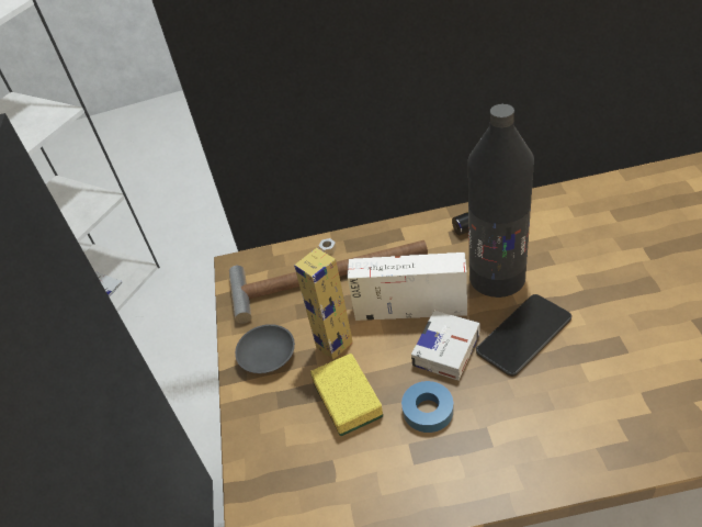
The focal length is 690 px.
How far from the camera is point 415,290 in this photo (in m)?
1.023

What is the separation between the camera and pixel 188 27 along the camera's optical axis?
1262mm

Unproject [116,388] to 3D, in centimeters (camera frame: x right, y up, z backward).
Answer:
(-41.2, -21.9, -120.4)

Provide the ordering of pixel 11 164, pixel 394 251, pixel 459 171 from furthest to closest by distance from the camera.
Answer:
pixel 459 171 > pixel 394 251 > pixel 11 164

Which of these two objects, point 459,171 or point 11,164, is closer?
point 11,164

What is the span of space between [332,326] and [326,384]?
3.28 inches

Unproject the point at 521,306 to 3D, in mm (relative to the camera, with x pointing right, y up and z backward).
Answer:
(258, -66, -1046)

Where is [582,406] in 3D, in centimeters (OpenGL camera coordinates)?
(30.9, -19.1, -92.4)

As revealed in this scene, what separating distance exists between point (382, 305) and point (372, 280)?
58 millimetres

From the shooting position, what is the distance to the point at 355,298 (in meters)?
1.041

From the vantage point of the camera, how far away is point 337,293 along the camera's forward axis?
960 millimetres

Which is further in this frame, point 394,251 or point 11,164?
point 394,251

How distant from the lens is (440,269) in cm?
99.9

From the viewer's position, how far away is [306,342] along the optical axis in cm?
106.3

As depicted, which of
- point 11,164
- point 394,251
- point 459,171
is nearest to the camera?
point 11,164

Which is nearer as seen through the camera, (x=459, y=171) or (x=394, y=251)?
(x=394, y=251)

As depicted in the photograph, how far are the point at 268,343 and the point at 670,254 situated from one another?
0.646 metres

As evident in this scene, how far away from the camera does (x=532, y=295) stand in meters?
1.059

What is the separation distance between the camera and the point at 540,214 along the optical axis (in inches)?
47.00

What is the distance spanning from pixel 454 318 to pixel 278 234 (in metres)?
0.719

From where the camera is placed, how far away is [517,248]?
1008 millimetres

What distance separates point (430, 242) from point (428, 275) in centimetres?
19.3

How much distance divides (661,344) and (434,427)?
347 millimetres
